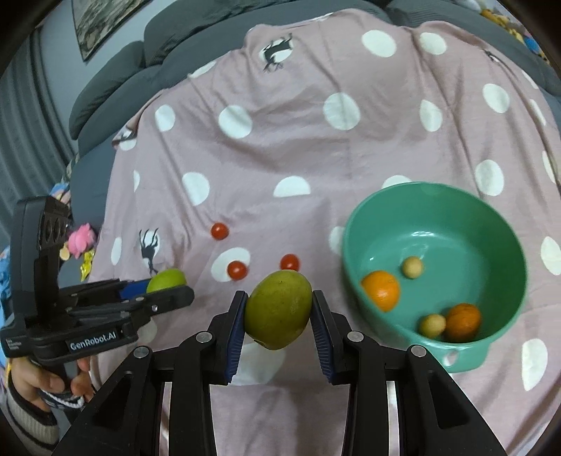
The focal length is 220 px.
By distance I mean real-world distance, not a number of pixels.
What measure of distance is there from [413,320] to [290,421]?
157 mm

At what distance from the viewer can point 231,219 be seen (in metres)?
0.392

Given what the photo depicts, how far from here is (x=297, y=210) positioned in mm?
353

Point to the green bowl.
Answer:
(491, 224)

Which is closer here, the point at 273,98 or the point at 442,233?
the point at 442,233

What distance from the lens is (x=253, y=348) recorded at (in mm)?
206

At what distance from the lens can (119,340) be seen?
0.090 m

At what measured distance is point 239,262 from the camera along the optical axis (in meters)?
0.304

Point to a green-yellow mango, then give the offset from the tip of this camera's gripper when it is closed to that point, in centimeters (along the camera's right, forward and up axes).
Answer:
[278,310], offset (-0.2, -3.2, 0.4)

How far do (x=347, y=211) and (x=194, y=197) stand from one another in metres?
0.291

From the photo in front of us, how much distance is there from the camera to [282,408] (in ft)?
0.480

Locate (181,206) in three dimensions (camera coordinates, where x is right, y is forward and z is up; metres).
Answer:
(-0.202, 0.409, 0.070)

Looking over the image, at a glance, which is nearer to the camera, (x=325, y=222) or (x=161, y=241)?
(x=325, y=222)

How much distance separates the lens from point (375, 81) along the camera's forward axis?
0.934 ft

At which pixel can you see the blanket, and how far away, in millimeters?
(315, 148), 372 millimeters

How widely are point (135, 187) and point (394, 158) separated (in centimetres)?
55.6

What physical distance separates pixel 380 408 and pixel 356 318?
0.148 meters

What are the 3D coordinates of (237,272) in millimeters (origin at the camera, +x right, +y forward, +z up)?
(-58, 296, -44)

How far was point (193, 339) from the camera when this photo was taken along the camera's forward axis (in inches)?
2.87

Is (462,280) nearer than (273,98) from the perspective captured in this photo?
Yes
